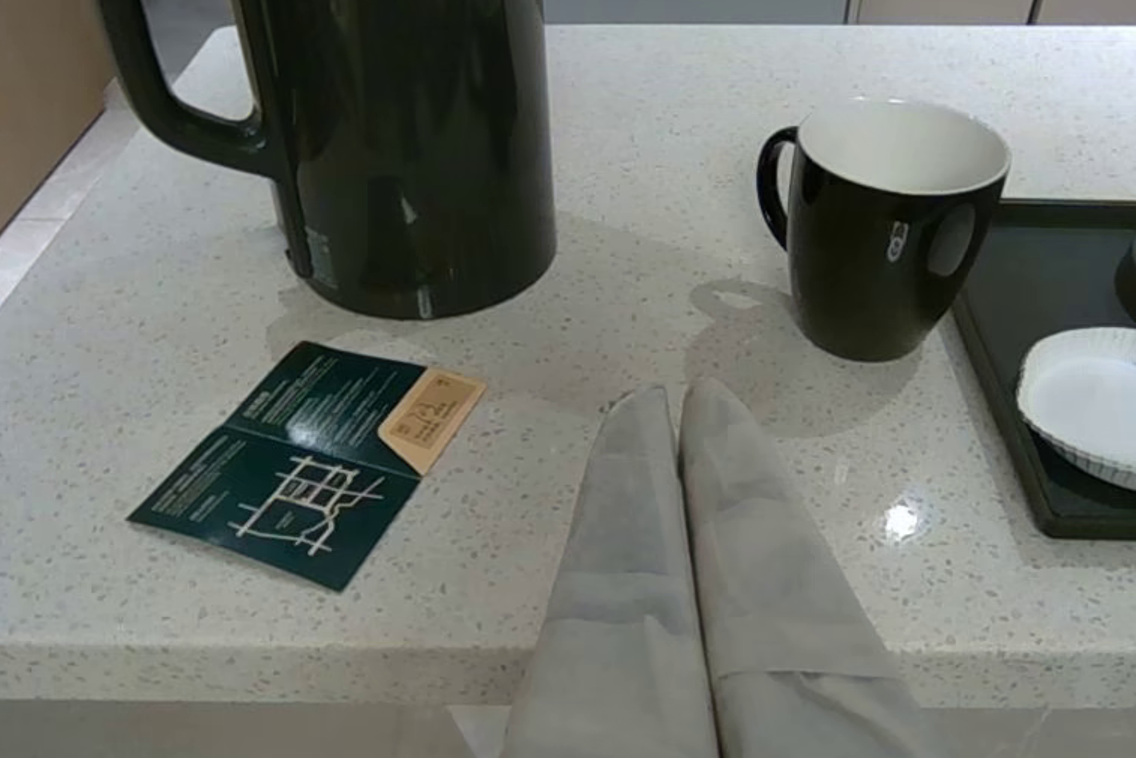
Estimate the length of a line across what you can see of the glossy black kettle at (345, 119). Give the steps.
Real span ~ 18.1 cm
Edges: (141, 119), (546, 119)
Span in the image = 546 - 141 = 405 px
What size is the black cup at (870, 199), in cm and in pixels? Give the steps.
Real span ~ 11.9 cm
Edges: (815, 343), (908, 102)
Span in the image = sqrt((908 - 815)**2 + (343 - 102)**2) = 258 px
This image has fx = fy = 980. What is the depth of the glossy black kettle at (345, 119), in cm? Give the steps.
Distance = focal length * real span / span in the image = 980 * 18.1 / 405 = 43.8 cm
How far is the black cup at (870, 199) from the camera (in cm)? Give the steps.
Distance = focal length * real span / span in the image = 980 * 11.9 / 258 = 45.2 cm
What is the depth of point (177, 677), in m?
0.359
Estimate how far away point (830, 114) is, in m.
0.450
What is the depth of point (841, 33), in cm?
76.0
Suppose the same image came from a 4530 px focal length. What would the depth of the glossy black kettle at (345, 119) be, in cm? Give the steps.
Distance = focal length * real span / span in the image = 4530 * 18.1 / 405 = 202.5 cm
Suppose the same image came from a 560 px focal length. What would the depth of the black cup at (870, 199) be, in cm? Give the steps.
Distance = focal length * real span / span in the image = 560 * 11.9 / 258 = 25.8 cm
